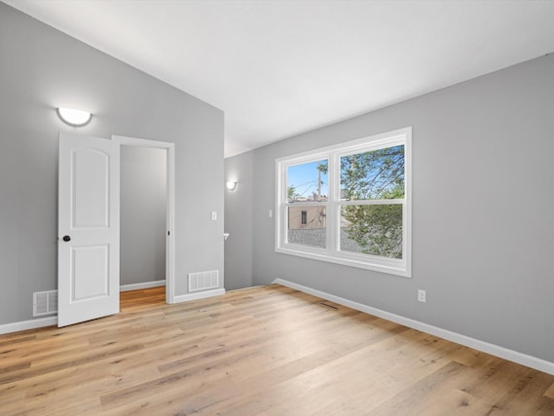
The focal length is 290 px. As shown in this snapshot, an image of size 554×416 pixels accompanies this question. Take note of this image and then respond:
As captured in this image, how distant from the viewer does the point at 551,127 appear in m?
2.31

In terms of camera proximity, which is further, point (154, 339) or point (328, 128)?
point (328, 128)

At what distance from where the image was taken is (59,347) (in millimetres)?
2555

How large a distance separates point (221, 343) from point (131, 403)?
95 centimetres

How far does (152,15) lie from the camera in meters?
2.64

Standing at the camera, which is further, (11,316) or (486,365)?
(11,316)

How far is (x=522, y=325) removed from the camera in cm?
243

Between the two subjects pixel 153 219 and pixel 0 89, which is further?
pixel 153 219

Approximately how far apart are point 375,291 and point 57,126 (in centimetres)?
399

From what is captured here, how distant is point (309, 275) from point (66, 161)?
132 inches

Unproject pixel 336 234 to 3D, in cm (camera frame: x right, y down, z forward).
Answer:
(80, 36, 406)

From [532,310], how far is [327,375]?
1.68 meters

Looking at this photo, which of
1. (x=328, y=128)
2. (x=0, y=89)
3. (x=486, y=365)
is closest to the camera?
(x=486, y=365)

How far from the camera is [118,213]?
3385 mm

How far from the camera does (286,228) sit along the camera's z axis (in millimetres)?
4942

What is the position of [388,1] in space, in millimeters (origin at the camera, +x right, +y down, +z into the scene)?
(756, -1401, 2036)

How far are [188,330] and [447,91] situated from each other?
344cm

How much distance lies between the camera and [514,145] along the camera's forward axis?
248cm

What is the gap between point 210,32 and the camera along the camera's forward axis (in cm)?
272

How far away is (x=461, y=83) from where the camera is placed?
9.10 ft

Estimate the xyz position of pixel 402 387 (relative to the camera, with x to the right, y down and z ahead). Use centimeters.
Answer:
(86, 124, 208)

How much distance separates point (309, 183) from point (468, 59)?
2496 mm

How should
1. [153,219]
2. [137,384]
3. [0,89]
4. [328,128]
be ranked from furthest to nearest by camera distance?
[153,219]
[328,128]
[0,89]
[137,384]
